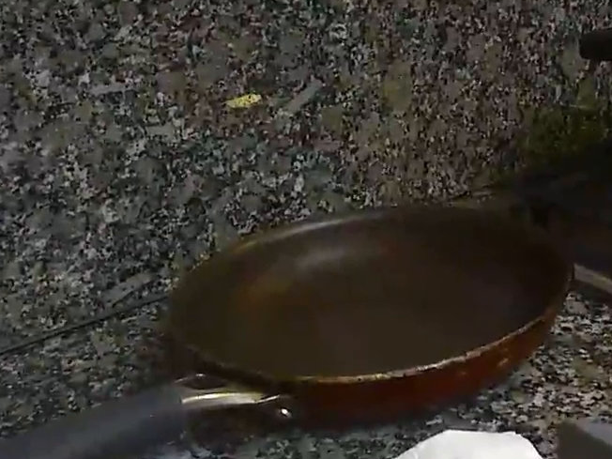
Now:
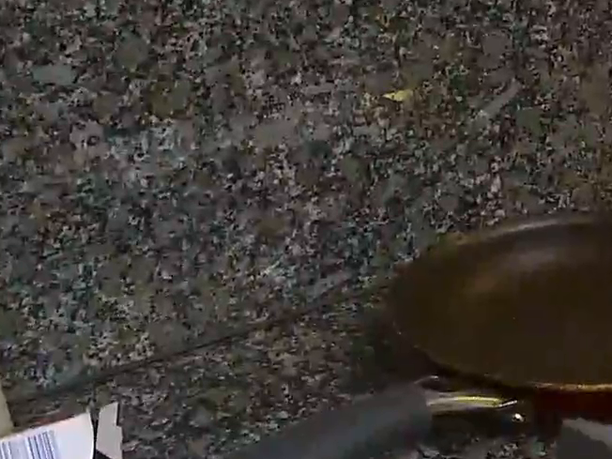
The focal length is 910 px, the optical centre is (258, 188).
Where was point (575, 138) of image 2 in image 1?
[379, 136]
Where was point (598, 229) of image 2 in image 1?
[389, 224]
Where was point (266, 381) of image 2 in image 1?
[53, 389]
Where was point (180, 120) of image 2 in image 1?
out of view
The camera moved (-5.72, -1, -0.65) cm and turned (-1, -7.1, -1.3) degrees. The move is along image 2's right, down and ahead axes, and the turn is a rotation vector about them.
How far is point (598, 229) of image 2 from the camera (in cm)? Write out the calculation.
Match in image 1: (389, 224)
Lens distortion: small
Corrected for the turn = (389, 224) rotated by (1, 7.1, 1.3) degrees = (506, 213)
Disparity in x = 506 − 598 = -92 px
Pixels from centre = 506 − 258 = 248 px
Depth = (focal length × move right − pixels from centre × move ahead) ÷ disparity = (910 × (-5.72) − 248 × (-0.65)) ÷ (-92) = (-5205.2 − (-161.2)) ÷ (-92) = -5044 ÷ (-92) = 54.8 cm
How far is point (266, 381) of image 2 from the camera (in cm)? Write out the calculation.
Match in image 1: (53, 389)
Lens distortion: small
Corrected for the turn = (53, 389) rotated by (1, 7.1, 1.3) degrees = (165, 365)
Disparity in x = 165 − 266 = -101 px
Pixels from centre = 165 − 258 = -93 px
Depth = (focal length × move right − pixels from centre × move ahead) ÷ disparity = (910 × (-5.72) − (-93) × (-0.65)) ÷ (-101) = (-5205.2 − 60.45) ÷ (-101) = -5265.65 ÷ (-101) = 52.1 cm
